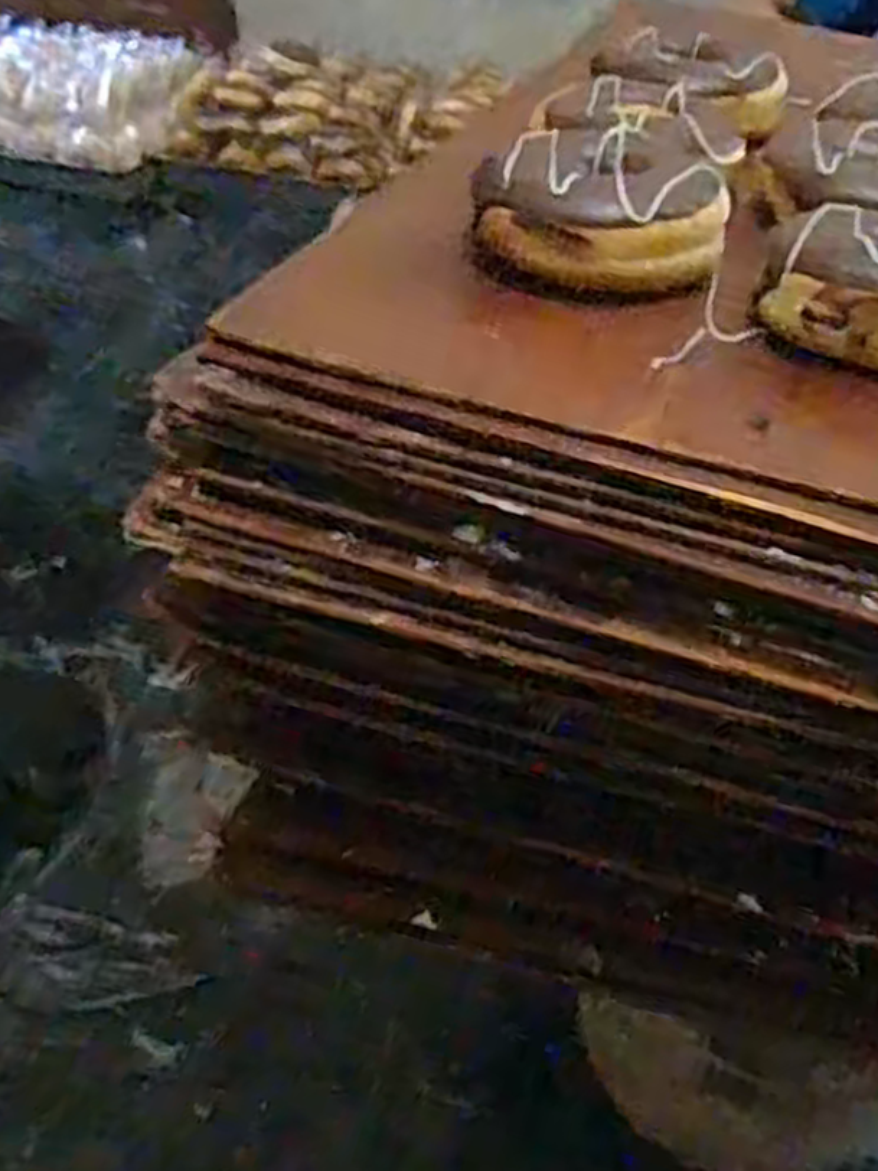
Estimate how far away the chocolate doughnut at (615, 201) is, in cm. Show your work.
Edges: (471, 207), (731, 207)
Real span ~ 10.2 cm
Apparent span = 731 - 471 = 260 px
Focal length ~ 1160 px
Depth = focal length * real span / apparent span = 1160 * 10.2 / 260 = 45.5 cm
